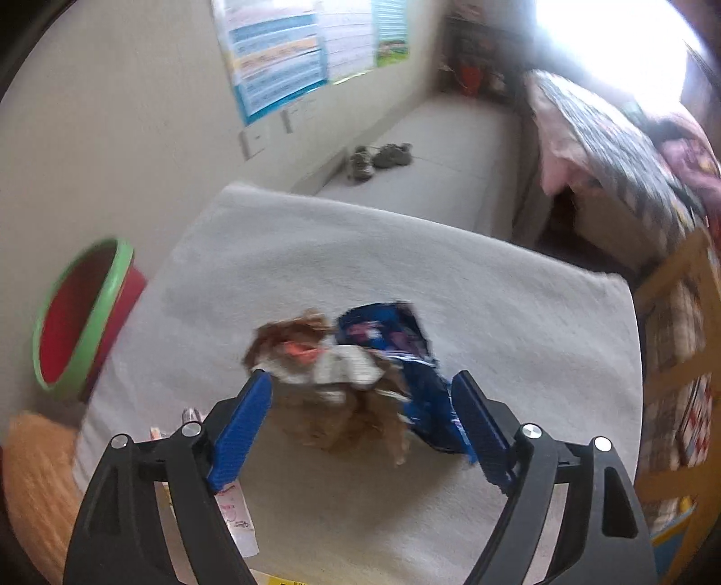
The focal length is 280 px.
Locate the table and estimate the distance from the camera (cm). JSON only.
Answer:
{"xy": [518, 315], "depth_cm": 20.3}

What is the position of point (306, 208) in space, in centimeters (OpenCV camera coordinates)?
(-5.7, -10.0, 27.3)

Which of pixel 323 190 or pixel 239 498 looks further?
pixel 323 190

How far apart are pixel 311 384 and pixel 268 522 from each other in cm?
11.8

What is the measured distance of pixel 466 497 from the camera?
13.9 cm

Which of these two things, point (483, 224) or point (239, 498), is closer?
point (239, 498)

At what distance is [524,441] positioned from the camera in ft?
0.21

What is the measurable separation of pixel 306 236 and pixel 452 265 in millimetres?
137

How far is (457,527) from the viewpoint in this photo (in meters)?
0.13

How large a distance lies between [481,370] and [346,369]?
0.11 meters

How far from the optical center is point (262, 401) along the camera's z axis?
9.9 cm

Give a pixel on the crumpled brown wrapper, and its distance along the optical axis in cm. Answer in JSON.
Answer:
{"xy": [329, 383], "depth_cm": 12.0}

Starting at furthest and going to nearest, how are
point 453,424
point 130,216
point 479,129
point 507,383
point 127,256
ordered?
point 479,129, point 130,216, point 127,256, point 507,383, point 453,424

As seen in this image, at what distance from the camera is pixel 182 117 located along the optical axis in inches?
15.62

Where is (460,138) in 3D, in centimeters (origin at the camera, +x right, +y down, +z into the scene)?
(51.6, -86.2, 119.2)

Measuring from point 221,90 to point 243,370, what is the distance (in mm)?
645

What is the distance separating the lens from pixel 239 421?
8.0 cm

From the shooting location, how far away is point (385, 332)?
0.15m

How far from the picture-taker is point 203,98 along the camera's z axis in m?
0.41
